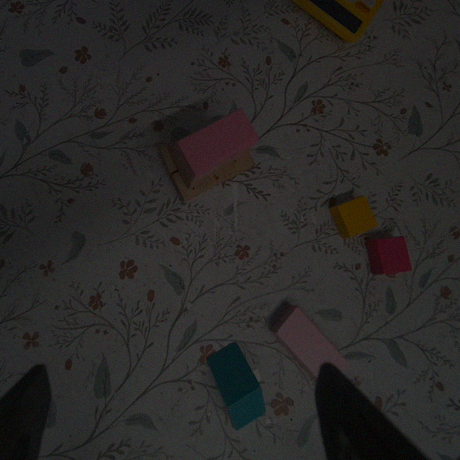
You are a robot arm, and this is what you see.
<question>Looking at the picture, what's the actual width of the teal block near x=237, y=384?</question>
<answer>approx. 3.1 centimetres</answer>
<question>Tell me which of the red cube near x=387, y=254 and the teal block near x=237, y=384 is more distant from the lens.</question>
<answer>the red cube</answer>
